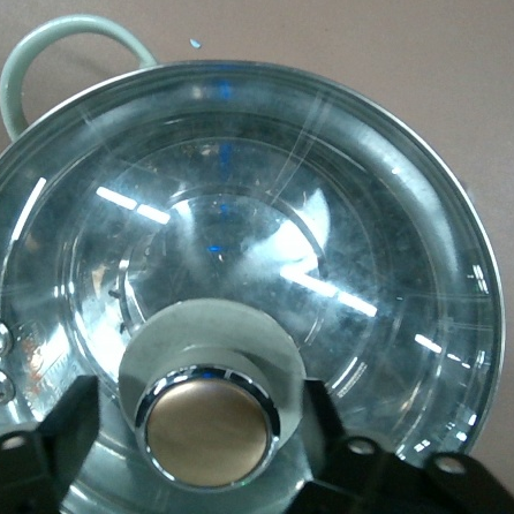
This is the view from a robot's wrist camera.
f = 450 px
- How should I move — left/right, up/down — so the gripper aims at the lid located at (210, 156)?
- 0.1 inches to the right / 3.9 inches up
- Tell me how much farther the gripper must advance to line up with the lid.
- about 2.4 inches
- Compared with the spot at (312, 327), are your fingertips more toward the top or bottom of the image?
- bottom
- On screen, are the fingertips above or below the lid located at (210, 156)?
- below
